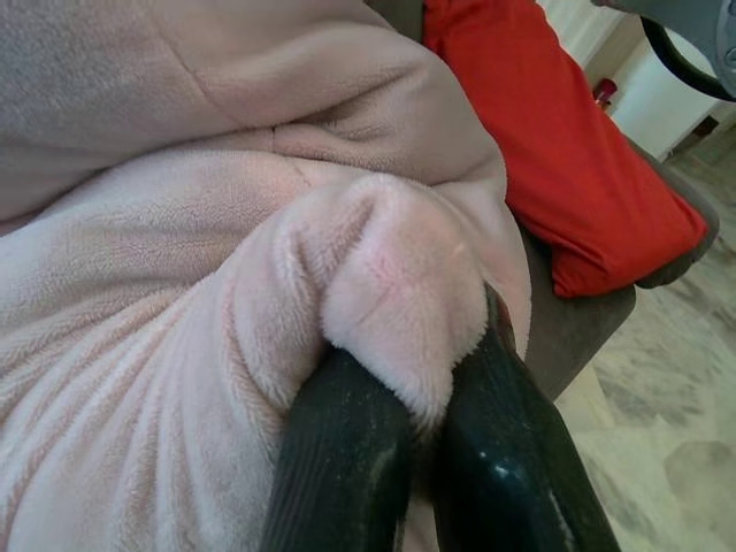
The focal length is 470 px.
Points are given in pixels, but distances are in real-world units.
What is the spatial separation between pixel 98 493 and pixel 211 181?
0.063 metres

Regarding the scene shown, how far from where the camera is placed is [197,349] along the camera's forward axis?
0.248ft

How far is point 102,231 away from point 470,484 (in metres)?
0.091

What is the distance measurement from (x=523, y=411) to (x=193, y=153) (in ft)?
0.291

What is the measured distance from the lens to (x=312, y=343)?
64 mm

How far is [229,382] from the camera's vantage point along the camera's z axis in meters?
0.065

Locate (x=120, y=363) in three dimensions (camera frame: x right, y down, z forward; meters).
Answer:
(-0.049, 0.017, 0.090)

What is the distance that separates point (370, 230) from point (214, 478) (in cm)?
4.4

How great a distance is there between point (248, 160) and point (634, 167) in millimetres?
891

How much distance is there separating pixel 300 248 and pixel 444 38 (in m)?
0.859

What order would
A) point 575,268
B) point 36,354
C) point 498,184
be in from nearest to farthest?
point 36,354 → point 498,184 → point 575,268

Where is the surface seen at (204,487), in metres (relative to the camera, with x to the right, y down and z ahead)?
(-0.026, 0.033, 0.072)

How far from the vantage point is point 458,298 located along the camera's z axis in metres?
0.063

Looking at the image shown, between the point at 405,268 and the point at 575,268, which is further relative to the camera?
the point at 575,268

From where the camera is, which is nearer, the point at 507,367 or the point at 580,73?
the point at 507,367

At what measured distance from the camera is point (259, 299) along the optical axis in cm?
6.5

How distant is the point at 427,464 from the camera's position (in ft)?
0.205

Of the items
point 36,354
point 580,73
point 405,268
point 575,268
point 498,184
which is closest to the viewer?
point 405,268

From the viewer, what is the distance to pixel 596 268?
0.718 meters

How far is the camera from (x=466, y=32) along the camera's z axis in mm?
823

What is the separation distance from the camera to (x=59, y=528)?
0.259ft

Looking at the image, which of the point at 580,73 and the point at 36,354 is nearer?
the point at 36,354

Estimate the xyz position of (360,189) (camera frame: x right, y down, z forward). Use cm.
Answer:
(-0.2, -1.2, 6.6)
